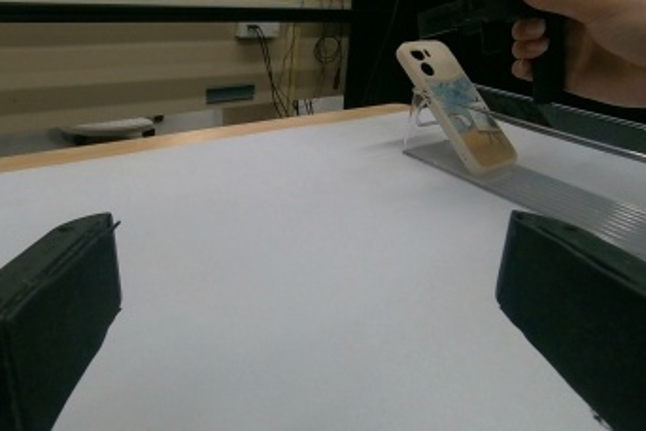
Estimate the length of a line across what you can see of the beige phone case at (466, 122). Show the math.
Actual size ≈ 16.8 cm
Opposite edges: (414, 41), (496, 168)
Size in the image = √((496 - 414)² + (168 - 41)²) = 151 px
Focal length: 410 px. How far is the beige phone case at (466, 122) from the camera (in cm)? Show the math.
Depth = focal length × actual size / size in the image = 410 × 16.8 / 151 = 45.6 cm
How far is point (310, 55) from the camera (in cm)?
173.8
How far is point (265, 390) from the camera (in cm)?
19.0
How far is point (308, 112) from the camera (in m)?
1.882
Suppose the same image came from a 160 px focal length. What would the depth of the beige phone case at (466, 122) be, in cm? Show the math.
Depth = focal length × actual size / size in the image = 160 × 16.8 / 151 = 17.8 cm
